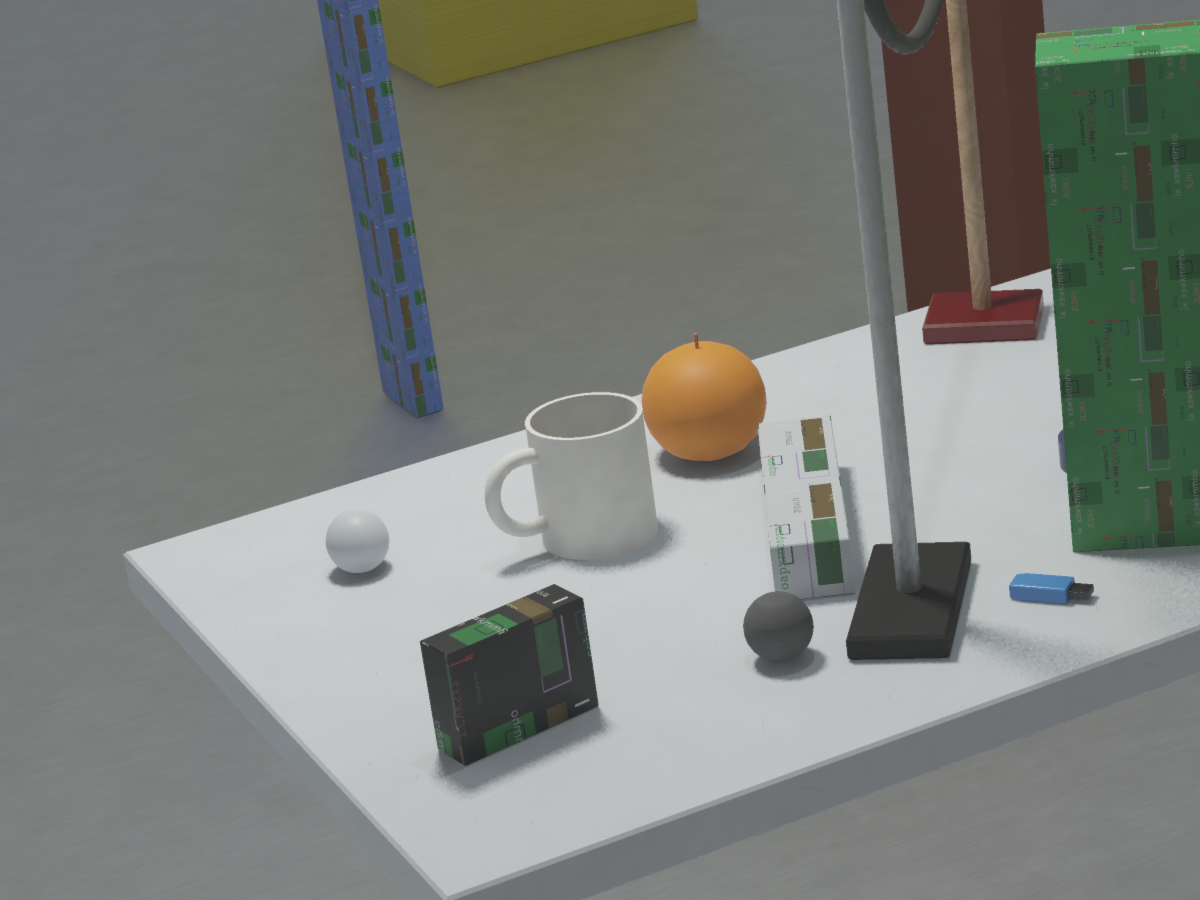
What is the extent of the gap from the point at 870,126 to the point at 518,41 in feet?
11.29

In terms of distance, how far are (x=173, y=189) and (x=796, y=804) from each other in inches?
126.78

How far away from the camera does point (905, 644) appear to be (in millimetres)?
1778

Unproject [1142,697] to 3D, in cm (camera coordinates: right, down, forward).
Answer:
(50.3, 22.9, 295.2)

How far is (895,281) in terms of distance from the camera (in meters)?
4.03

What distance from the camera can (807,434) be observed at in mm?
2000

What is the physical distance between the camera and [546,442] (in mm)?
1935

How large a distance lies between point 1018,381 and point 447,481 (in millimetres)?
387

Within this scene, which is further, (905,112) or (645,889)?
(905,112)

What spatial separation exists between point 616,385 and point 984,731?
211.6 cm

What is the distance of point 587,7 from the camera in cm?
514.9

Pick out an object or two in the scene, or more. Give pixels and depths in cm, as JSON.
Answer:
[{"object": "box", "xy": [805, 508], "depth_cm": 189.9}, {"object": "mug", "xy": [583, 477], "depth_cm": 193.5}]

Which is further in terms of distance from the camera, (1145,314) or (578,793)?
(1145,314)

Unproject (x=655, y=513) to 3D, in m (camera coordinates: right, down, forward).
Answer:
(0.034, 0.039, 1.980)

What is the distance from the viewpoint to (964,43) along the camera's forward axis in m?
2.14

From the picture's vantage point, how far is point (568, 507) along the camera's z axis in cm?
194.7

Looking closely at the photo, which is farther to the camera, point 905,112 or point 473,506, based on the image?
point 905,112

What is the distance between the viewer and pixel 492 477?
1.94m
